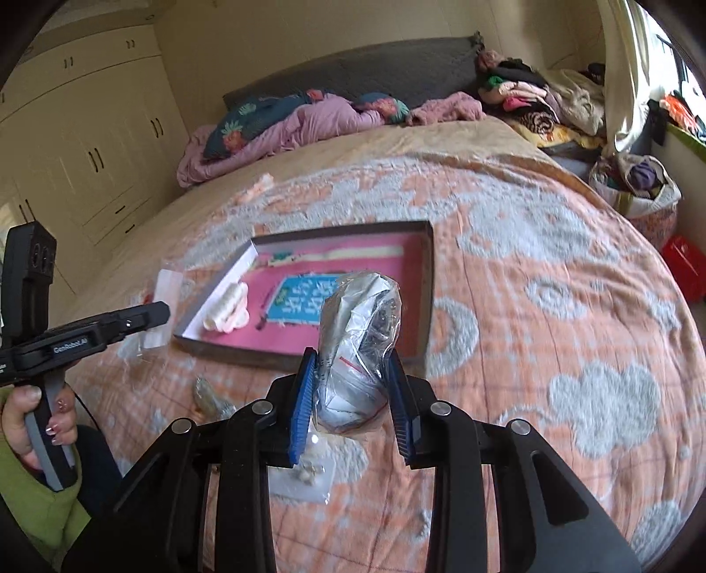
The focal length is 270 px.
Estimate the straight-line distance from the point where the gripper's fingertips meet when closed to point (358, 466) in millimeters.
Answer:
119

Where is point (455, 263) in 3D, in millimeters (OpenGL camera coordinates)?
(133, 33, -327)

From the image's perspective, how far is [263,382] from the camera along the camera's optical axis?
10.26 inches

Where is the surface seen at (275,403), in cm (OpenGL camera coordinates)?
(-2.5, -3.8, -8.3)

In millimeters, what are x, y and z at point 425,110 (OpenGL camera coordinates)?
(393, 941, -1163)

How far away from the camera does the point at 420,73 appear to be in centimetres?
141.1

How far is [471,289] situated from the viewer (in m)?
0.285

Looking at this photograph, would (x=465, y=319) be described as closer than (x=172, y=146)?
Yes

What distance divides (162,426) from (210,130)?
1.849 meters

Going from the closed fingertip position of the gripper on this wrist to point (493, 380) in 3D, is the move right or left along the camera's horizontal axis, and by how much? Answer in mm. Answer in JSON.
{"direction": "right", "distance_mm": 120}

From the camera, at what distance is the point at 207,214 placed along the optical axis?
80.4 centimetres

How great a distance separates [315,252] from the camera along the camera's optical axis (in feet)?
1.395

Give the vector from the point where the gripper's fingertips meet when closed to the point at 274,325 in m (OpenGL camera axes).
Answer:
(-0.093, -0.007, -0.188)

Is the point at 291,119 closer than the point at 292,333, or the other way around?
the point at 292,333

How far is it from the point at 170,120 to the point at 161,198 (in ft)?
2.938

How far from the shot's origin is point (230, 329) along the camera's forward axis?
0.317 metres

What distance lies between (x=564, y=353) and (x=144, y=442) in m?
0.474

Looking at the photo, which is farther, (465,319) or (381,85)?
(381,85)

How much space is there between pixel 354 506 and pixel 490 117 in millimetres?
1701

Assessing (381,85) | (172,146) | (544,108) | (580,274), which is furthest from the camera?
(172,146)

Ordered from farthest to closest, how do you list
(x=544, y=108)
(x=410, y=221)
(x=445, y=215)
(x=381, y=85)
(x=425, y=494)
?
1. (x=381, y=85)
2. (x=544, y=108)
3. (x=445, y=215)
4. (x=410, y=221)
5. (x=425, y=494)

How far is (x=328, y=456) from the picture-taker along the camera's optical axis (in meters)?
0.196

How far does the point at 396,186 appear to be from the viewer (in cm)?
57.4

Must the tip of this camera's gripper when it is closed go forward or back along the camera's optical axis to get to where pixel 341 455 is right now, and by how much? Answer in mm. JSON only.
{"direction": "forward", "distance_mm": 65}

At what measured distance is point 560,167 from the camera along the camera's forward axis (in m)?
0.445

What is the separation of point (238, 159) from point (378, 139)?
0.877 meters

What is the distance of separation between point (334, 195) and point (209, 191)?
95.5 cm
